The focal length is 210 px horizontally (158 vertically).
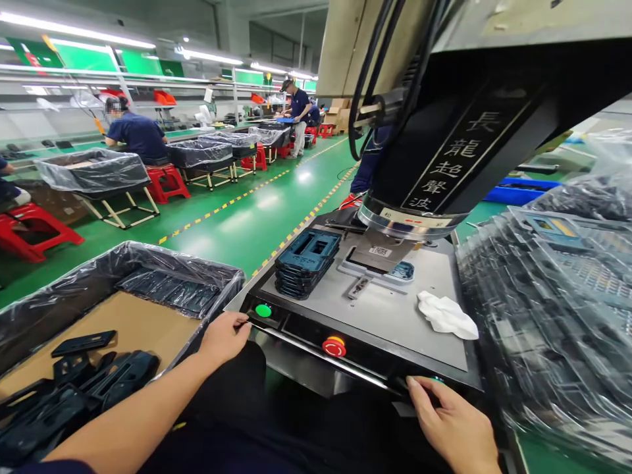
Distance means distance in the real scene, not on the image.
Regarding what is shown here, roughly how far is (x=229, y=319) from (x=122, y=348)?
18.18 inches

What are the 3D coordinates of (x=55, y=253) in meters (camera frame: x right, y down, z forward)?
(-2.231, 0.189, 1.289)

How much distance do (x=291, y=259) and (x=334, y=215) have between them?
0.464 meters

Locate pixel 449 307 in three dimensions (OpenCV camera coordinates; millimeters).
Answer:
(252, 185, 490)

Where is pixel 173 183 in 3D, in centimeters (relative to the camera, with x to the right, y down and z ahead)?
(-164.5, -84.0, 208.2)

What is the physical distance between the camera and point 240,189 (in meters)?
2.584

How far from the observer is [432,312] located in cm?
46.3

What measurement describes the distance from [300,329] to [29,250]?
2381mm

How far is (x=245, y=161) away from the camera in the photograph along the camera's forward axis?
3174 mm

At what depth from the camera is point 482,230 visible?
0.650 metres

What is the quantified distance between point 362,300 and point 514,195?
43.86 inches

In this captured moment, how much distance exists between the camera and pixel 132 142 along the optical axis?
1583mm

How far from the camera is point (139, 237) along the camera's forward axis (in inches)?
60.55

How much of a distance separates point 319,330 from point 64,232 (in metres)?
2.196

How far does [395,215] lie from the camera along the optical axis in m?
0.346

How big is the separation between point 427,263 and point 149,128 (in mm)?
2459

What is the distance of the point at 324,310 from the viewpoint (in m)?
0.430

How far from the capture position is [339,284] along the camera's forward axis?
495mm
